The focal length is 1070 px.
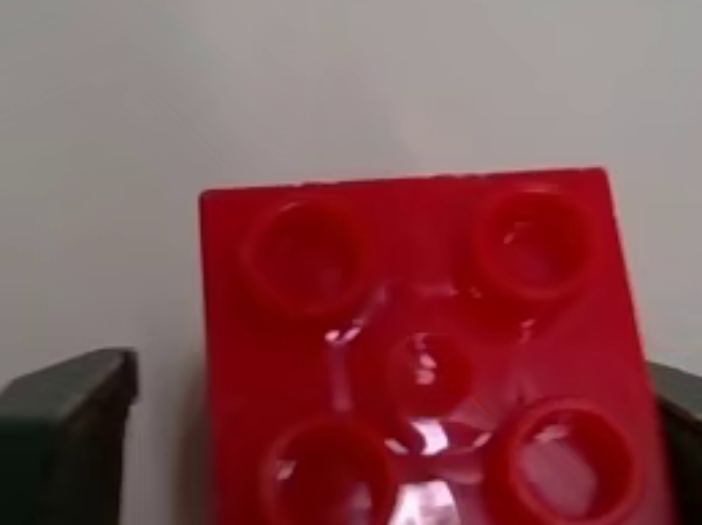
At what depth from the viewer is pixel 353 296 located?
0.259ft

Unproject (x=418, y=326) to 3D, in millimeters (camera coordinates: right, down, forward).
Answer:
(5, 5, 80)

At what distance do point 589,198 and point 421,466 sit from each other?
0.03m

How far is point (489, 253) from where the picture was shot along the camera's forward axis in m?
0.08

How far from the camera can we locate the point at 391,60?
0.418 feet

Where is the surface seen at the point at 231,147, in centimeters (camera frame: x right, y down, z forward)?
(-1.3, -1.3, 12.0)

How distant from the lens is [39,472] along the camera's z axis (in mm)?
74

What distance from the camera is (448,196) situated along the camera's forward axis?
83 millimetres

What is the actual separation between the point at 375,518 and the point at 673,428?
2.5 centimetres

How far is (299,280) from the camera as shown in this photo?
81 millimetres

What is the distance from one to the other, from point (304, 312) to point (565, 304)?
2.0 cm

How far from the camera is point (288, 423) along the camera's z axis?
0.08 meters

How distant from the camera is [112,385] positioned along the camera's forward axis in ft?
0.30

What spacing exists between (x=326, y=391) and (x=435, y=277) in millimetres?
12

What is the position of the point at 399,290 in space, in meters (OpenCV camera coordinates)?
(0.004, 0.002, 0.080)

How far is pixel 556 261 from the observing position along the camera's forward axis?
0.08 m
